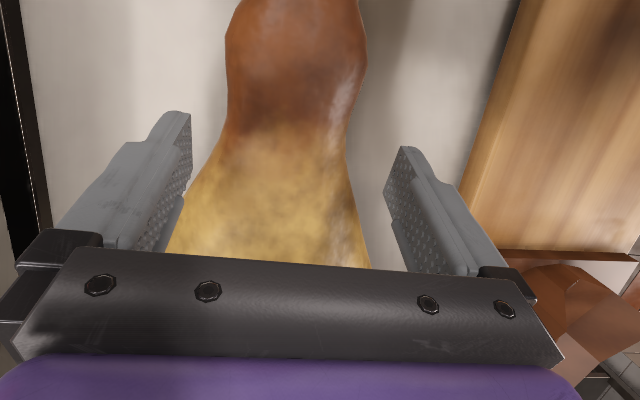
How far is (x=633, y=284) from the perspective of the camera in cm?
162.0

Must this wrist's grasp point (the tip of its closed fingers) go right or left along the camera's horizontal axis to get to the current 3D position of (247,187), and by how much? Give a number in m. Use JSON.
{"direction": "left", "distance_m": 0.027}

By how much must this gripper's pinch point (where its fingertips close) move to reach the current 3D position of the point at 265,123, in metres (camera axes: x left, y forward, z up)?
(0.017, 0.012, 0.018)

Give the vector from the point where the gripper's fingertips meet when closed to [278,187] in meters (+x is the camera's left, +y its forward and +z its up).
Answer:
(0.011, 0.021, -0.013)

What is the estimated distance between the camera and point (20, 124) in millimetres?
324

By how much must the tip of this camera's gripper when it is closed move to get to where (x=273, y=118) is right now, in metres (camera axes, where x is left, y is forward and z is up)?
(0.012, 0.011, 0.020)

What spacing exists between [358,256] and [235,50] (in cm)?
13.7

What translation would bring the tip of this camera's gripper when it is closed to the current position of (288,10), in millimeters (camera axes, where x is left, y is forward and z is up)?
(3, -7, 63)

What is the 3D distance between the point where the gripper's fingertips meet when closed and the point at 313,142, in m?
0.023

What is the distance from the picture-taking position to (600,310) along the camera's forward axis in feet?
0.881

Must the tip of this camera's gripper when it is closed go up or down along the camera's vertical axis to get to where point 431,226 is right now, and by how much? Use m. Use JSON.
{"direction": "down", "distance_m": 0.029}

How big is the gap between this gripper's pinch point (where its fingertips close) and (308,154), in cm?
2.2

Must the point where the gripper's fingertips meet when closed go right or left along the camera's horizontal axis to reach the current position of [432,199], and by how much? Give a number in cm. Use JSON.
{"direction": "right", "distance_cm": 5.2}

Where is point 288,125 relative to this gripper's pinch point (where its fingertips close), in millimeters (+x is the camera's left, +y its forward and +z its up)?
(5, 13, 17)

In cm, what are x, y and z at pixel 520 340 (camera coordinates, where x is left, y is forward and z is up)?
(-3.9, 6.5, -2.8)

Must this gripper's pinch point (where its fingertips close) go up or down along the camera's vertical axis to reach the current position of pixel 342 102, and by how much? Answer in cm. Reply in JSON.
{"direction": "up", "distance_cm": 3.0}

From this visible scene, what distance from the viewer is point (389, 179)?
15.8 cm

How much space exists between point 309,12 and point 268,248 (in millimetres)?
117

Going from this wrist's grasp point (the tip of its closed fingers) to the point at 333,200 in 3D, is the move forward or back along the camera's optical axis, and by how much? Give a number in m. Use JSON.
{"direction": "forward", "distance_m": 0.035}

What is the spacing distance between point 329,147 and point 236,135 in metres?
0.049
